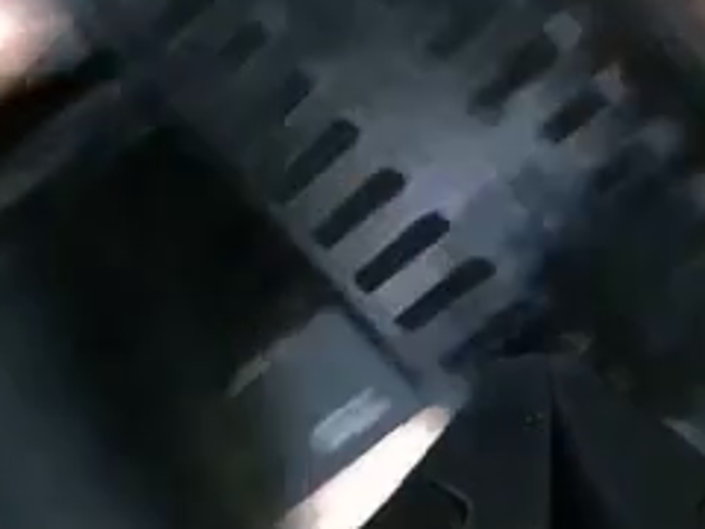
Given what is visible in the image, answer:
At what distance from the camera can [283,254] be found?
0.168 meters

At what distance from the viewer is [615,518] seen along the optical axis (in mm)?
70

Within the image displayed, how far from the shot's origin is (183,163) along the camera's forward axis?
6.50 inches

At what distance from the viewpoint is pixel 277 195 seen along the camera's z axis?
166 mm

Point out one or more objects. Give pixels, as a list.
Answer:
- black slotted bin (480, 145)

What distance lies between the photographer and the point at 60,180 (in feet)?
0.487

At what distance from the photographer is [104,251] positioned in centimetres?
15.1

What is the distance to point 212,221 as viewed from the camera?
0.538 feet

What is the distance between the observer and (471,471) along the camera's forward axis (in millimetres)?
76
